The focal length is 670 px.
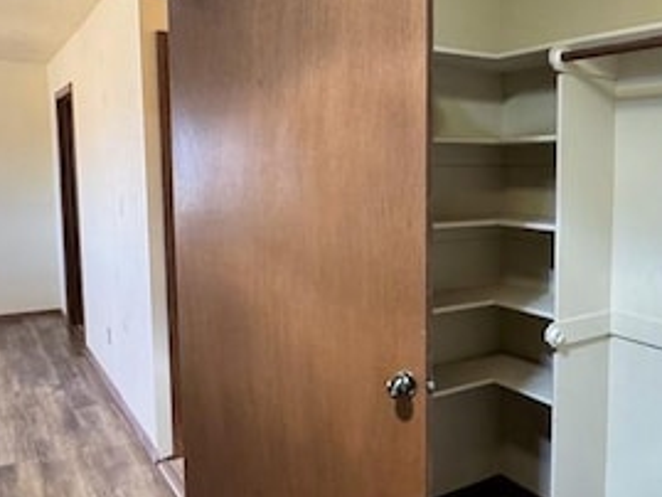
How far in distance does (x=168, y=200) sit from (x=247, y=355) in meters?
1.47

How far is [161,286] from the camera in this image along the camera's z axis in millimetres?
3492

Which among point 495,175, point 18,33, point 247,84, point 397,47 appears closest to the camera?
point 397,47

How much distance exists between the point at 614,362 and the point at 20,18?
172 inches

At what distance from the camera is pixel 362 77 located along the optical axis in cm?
176

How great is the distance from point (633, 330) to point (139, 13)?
2722mm

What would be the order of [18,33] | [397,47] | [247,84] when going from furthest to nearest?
1. [18,33]
2. [247,84]
3. [397,47]

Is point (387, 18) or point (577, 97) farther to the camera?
point (577, 97)

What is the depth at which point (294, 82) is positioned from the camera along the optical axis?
74.7 inches

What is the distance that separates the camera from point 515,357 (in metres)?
2.77

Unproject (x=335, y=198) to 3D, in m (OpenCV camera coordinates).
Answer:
(0.03, -0.14, 1.85)

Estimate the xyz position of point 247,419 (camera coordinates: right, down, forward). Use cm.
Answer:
(-23, 52, 217)

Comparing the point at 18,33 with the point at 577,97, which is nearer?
the point at 577,97

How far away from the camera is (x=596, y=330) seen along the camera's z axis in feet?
7.36

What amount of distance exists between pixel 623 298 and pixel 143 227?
7.75ft

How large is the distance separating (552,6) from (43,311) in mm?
6117

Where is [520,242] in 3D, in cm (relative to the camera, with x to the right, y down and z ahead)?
(83, -3, 273)

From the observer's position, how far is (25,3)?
4.35m

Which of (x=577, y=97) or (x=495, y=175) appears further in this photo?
(x=495, y=175)

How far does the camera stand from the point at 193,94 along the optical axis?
2.16m

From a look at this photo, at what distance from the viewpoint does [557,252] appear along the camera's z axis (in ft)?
6.99

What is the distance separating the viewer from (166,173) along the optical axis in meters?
3.39

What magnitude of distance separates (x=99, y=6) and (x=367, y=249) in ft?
10.5
